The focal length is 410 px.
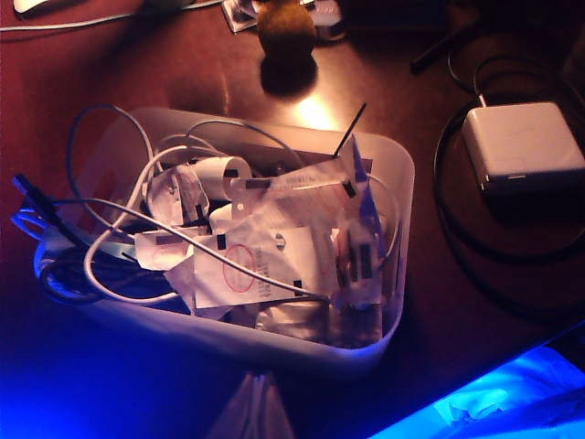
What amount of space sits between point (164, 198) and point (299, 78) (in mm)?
219

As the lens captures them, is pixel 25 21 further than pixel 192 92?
Yes

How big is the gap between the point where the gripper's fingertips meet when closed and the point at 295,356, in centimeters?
15.9

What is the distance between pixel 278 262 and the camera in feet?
0.863

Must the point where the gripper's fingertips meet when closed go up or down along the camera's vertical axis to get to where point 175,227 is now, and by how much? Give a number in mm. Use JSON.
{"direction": "up", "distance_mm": 31}

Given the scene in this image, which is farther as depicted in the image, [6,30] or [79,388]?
[6,30]

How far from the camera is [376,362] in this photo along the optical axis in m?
0.273

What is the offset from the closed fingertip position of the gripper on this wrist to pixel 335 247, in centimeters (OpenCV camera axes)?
(2.9, -2.1, 12.9)

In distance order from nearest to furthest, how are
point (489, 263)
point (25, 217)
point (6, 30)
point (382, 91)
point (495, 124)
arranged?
point (25, 217) < point (489, 263) < point (495, 124) < point (382, 91) < point (6, 30)

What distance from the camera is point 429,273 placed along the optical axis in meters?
0.326

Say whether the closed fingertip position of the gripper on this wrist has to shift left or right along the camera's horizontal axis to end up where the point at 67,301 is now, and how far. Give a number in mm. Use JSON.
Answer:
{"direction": "left", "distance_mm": 122}

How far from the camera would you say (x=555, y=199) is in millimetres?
351

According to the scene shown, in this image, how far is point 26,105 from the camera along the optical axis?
444 millimetres

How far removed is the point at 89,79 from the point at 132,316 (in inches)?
12.62

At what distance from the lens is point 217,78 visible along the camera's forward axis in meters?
0.452

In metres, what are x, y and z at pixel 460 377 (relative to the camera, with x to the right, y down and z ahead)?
(0.112, 0.110, 0.288)

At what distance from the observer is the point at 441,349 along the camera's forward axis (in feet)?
0.975

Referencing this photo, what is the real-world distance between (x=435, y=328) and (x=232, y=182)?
0.180 metres

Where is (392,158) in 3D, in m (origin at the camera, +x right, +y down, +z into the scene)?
(0.066, -0.041, 0.290)

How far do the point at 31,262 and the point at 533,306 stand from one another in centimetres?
39.8

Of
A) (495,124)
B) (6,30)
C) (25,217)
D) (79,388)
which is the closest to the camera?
(25,217)

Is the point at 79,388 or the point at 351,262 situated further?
the point at 79,388

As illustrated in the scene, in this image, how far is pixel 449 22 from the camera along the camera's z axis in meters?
0.475

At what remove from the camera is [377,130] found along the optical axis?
1.324 ft

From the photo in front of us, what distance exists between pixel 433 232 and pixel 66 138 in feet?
1.189

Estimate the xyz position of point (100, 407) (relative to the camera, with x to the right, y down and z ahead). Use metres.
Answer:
(-0.137, 0.131, 0.289)

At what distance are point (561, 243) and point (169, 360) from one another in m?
0.314
